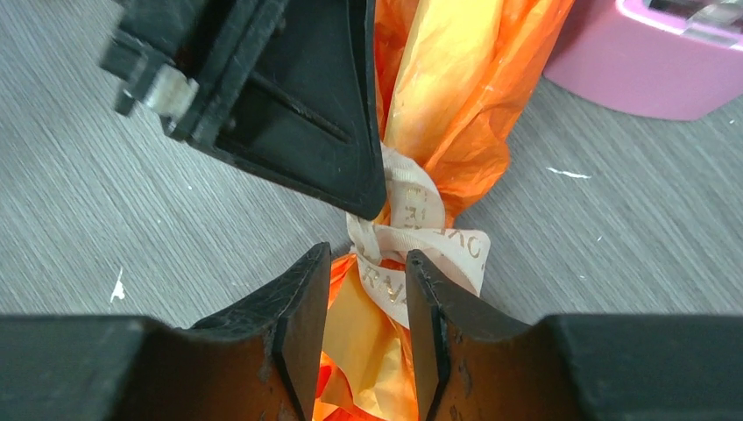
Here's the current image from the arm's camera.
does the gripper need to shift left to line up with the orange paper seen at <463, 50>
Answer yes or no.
No
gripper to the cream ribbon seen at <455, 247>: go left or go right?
right
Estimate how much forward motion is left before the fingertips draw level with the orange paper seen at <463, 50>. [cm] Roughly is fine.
7
